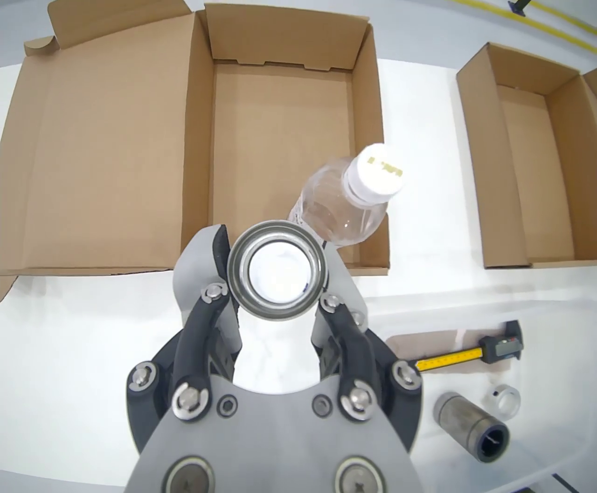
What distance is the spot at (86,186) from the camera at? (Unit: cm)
About 23.4 cm
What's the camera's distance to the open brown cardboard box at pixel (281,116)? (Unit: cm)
About 30.5 cm
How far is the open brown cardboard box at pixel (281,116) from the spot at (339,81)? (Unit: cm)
About 10.6 cm
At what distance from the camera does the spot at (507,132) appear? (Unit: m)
About 0.264 m
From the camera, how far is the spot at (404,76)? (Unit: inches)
About 13.1 in
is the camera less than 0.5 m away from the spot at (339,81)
Yes
